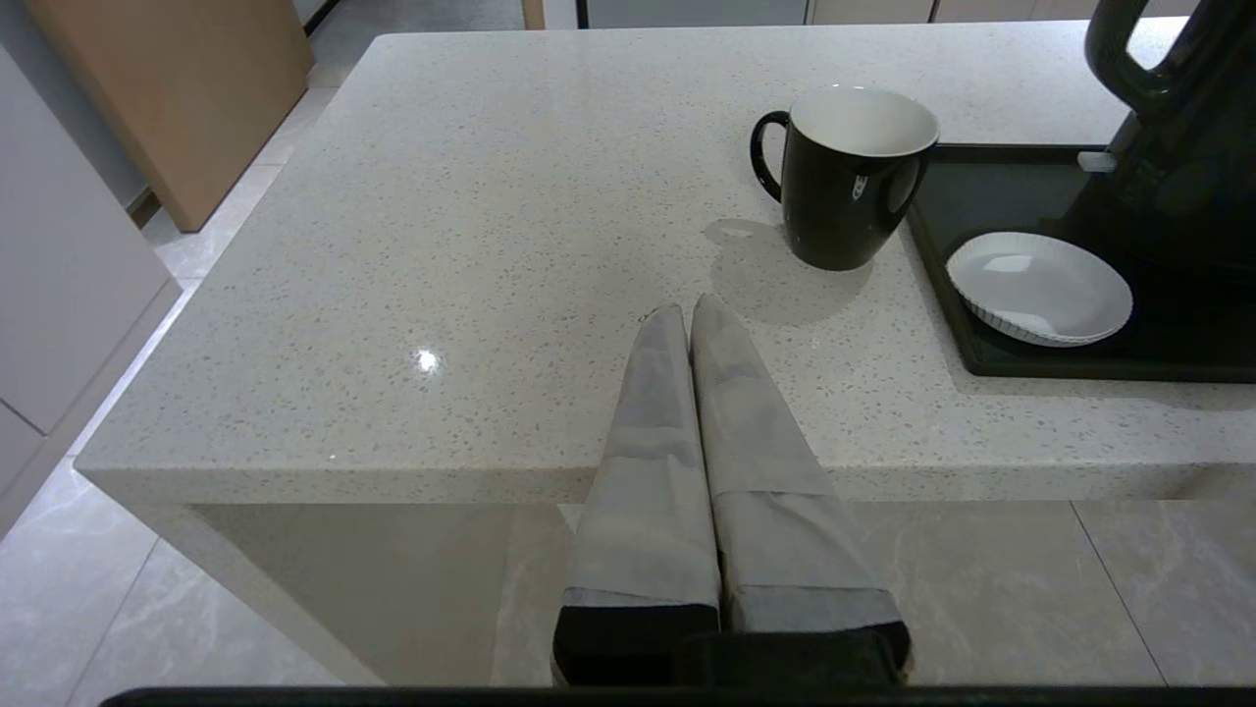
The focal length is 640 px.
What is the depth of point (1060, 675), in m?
0.99
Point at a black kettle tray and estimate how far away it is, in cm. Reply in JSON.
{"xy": [1001, 188], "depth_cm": 49.8}
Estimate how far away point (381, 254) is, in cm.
47.4
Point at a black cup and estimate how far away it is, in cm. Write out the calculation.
Location: (861, 131)
Edges: (791, 247), (870, 89)
Apparent size = √((870 - 791)² + (247 - 89)²) = 177 px
True size ≈ 11.5 cm
Depth = focal length · true size / apparent size = 640 · 11.5 / 177 = 41.6 cm
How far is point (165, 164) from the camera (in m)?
1.77
